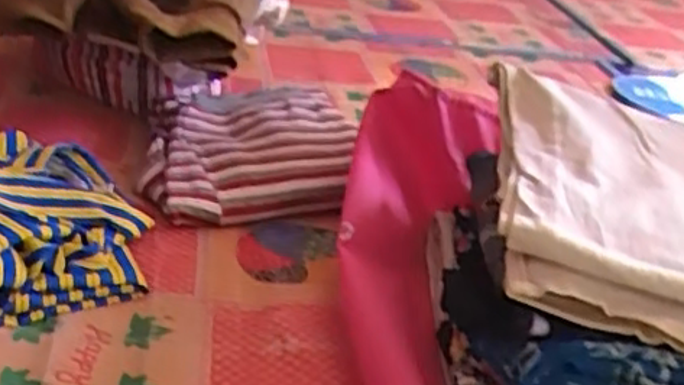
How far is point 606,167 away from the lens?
598mm

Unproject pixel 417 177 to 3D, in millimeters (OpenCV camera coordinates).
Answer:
(74, -15, 882)

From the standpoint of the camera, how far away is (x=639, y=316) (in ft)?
1.68

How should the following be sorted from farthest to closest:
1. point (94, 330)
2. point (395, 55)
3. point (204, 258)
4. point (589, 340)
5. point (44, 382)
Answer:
point (395, 55) → point (204, 258) → point (94, 330) → point (44, 382) → point (589, 340)

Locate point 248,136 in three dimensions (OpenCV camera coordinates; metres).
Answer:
(-0.093, -0.055, 0.852)

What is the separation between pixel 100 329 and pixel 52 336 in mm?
36

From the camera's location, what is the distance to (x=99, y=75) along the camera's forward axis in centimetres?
94.4

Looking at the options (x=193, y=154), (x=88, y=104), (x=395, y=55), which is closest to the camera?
(x=193, y=154)

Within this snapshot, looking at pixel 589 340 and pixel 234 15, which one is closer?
pixel 589 340

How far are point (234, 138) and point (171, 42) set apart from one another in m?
0.11

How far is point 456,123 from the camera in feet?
2.58

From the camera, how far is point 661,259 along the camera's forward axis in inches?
20.75

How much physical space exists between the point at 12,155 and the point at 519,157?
1.426 ft

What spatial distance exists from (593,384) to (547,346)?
3.2 centimetres

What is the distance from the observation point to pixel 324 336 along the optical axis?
65.1 cm

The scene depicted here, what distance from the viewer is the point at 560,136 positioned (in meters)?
0.64

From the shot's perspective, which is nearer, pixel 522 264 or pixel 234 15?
pixel 522 264

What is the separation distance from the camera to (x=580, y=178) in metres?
0.58

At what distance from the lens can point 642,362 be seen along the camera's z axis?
0.51m

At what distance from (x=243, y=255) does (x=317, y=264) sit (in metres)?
0.07

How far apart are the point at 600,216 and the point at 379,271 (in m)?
0.22

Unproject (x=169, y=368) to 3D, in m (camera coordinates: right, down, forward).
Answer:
(-0.121, 0.124, 0.601)

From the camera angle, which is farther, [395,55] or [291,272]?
[395,55]
